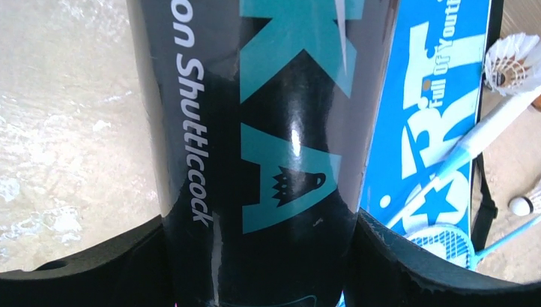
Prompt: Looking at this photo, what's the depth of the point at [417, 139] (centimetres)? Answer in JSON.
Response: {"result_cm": 35}

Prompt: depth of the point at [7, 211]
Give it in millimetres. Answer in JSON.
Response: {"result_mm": 259}

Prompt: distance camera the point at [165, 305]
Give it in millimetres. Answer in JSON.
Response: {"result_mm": 114}

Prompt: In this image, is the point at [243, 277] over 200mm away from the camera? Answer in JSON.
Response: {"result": false}

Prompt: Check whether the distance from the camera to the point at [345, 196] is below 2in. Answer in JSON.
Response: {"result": false}

